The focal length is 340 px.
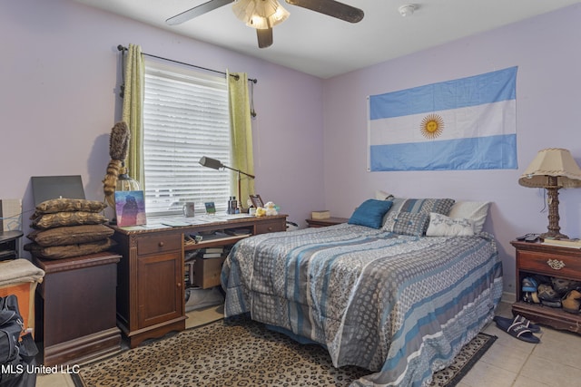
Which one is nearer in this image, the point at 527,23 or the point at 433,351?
the point at 433,351

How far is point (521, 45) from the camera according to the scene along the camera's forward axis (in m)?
3.06

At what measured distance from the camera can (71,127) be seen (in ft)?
8.62

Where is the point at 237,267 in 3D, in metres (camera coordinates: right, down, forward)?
(-0.43, 0.60, 2.73)

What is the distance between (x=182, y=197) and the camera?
10.9 feet

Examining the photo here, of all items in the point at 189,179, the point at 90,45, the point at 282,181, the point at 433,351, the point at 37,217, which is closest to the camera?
the point at 433,351

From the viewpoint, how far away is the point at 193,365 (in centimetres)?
212

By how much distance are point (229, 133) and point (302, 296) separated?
207 centimetres

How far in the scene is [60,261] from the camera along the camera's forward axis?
2.19 metres

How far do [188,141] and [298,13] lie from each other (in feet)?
5.12

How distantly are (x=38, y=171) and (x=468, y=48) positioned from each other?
397 centimetres

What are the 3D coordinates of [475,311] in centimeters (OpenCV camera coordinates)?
(135, 86, 247)

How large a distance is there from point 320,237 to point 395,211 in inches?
41.9

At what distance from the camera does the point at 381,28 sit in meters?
3.15

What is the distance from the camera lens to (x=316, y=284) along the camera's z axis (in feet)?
7.04

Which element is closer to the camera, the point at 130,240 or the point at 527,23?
the point at 130,240

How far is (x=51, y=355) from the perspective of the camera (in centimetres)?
208

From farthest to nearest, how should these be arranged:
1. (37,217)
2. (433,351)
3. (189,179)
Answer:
1. (189,179)
2. (37,217)
3. (433,351)

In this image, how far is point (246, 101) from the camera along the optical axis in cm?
362

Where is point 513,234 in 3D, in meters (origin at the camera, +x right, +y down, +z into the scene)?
(2.08, 0.38, 3.15)

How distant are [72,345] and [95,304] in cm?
27

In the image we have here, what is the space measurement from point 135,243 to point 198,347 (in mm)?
857

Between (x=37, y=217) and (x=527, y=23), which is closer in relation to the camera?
(x=37, y=217)
